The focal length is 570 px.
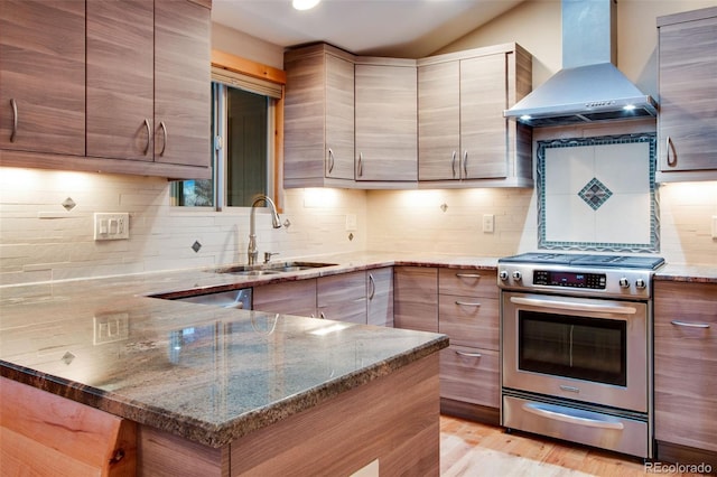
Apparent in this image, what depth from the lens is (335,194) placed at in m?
4.08

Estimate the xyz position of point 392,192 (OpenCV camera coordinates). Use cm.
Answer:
(26, -35, 428)

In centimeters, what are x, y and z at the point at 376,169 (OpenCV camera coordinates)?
(12, -46, 378)

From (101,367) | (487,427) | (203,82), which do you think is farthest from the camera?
(487,427)

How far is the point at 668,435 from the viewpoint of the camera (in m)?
2.72

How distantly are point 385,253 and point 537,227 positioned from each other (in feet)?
3.58

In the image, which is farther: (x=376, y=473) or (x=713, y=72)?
(x=713, y=72)

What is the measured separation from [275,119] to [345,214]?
2.93ft

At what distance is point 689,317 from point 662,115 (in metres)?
1.06

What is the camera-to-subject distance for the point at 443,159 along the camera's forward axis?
12.1ft

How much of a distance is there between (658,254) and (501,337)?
1.04m

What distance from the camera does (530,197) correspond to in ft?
12.1

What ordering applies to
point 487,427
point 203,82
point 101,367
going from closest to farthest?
point 101,367
point 203,82
point 487,427

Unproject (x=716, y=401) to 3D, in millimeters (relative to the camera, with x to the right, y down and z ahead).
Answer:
(1642, 748, 2594)

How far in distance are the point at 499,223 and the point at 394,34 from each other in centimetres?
144

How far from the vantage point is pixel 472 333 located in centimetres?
330

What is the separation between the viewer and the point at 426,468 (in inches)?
48.8

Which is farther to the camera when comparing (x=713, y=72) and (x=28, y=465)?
(x=713, y=72)

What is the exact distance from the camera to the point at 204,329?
134cm

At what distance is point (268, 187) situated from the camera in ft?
12.1

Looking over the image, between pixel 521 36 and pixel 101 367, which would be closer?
pixel 101 367

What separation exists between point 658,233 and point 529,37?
59.3 inches

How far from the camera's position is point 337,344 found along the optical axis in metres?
1.19
